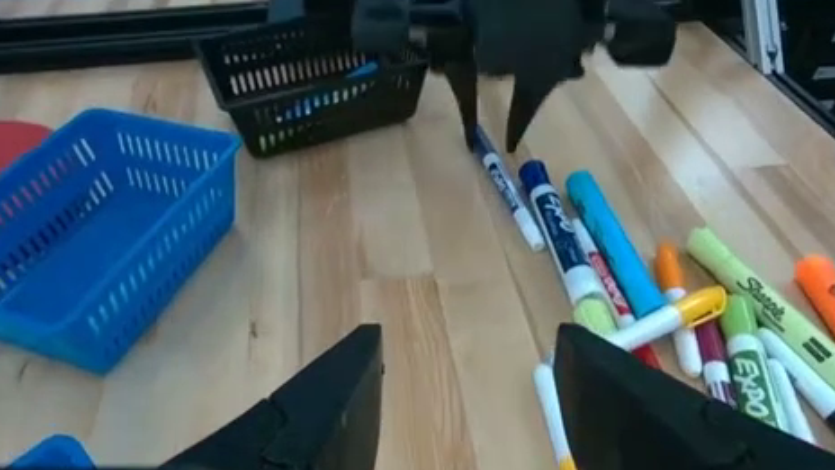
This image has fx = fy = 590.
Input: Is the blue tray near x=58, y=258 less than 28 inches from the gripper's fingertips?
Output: yes
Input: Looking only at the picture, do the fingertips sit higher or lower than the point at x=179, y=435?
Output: higher
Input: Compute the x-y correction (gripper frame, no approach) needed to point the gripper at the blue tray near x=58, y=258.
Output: 8.9 inches to the left / 2.6 inches down
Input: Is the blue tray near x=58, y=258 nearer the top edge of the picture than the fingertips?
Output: yes
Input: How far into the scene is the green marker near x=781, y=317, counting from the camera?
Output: 11.6 inches
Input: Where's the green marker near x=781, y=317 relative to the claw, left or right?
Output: right
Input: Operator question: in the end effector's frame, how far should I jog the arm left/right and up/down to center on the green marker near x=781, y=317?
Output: 6.8 inches to the right / 3.0 inches down
